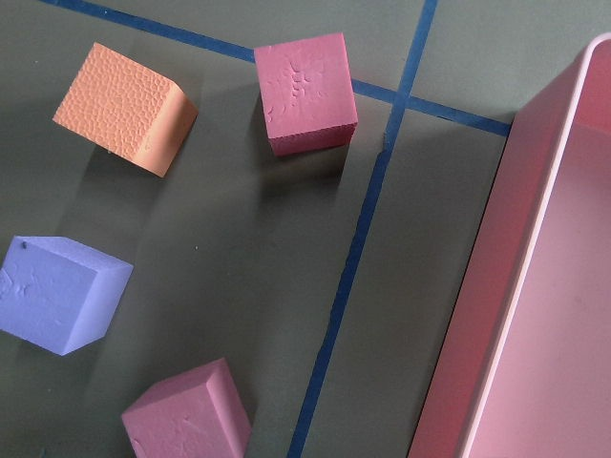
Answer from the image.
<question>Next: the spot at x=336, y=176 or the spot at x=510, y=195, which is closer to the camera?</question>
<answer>The spot at x=510, y=195.</answer>
